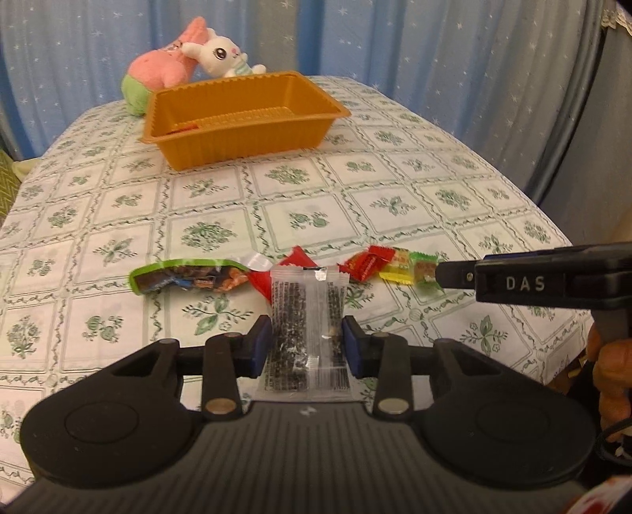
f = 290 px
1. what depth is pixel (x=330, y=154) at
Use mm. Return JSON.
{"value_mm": 394}
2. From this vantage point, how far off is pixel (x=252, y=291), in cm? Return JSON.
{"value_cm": 23.1}
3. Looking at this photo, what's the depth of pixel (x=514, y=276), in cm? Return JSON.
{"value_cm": 11.3}
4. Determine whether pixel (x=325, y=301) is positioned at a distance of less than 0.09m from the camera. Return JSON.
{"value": false}
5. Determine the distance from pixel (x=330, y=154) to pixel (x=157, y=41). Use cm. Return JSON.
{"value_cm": 81.8}
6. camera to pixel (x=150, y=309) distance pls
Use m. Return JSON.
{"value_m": 0.209}
